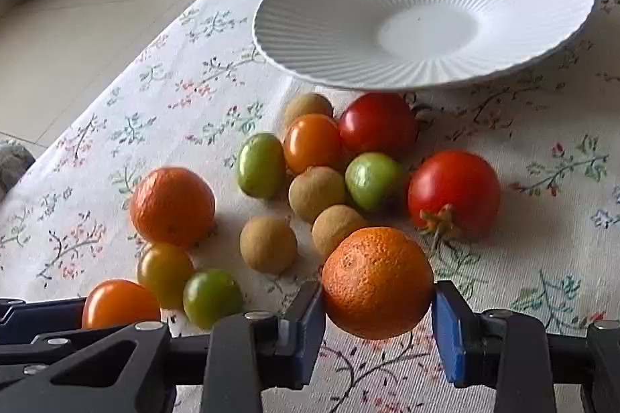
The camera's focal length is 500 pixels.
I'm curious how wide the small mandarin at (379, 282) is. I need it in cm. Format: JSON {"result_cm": 3.2}
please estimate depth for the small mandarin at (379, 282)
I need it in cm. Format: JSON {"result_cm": 13.4}
